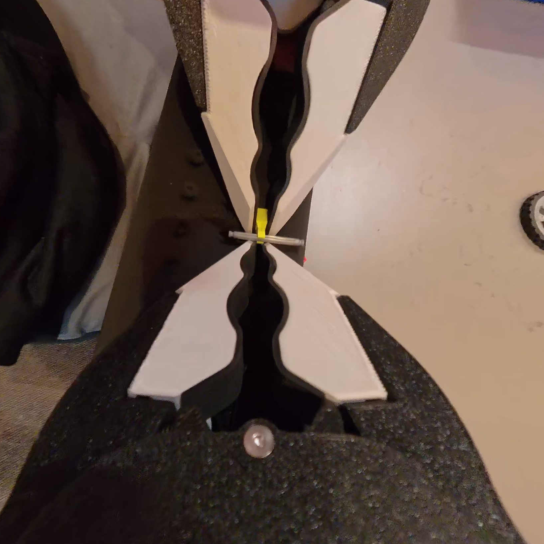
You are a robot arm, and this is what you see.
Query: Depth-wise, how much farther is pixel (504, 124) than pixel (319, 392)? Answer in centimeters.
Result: 15.1 centimeters.
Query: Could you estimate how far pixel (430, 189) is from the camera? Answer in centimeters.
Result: 19.6 centimeters.
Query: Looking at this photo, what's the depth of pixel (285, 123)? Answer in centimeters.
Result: 16.7 centimeters.
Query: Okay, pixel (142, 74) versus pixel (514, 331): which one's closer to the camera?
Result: Pixel (514, 331).
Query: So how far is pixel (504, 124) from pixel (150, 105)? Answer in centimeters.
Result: 36.6 centimeters.
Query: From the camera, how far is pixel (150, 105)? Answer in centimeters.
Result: 32.8 centimeters.
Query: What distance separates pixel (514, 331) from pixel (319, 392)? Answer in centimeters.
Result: 19.1 centimeters.
